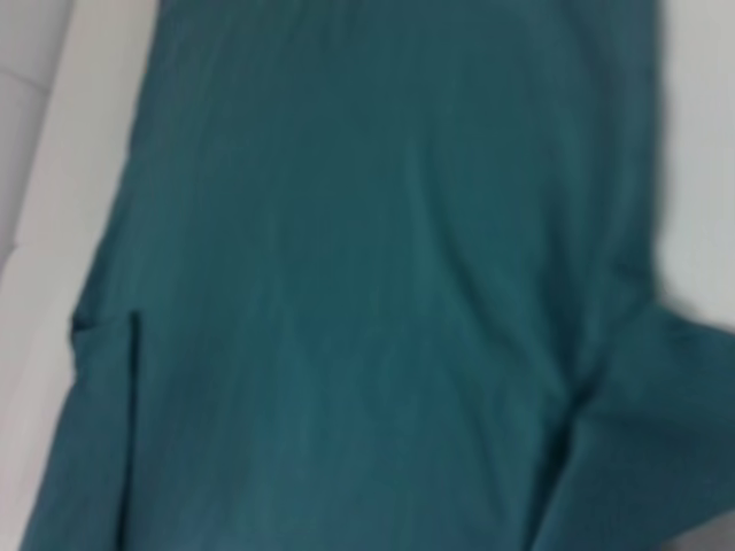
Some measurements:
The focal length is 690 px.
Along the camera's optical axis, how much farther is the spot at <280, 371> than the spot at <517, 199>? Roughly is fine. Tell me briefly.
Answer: 0.09 m.
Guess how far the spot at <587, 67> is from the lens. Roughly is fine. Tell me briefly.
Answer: 0.34 m from the camera.
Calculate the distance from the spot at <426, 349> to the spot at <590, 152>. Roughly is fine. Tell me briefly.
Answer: Looks like 0.12 m.
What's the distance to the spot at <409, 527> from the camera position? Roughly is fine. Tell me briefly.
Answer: Approximately 0.32 m.
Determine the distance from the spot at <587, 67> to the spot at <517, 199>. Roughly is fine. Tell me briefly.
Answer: About 0.07 m, straight-line.
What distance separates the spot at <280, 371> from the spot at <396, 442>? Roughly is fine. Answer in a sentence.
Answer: It's about 0.11 m.
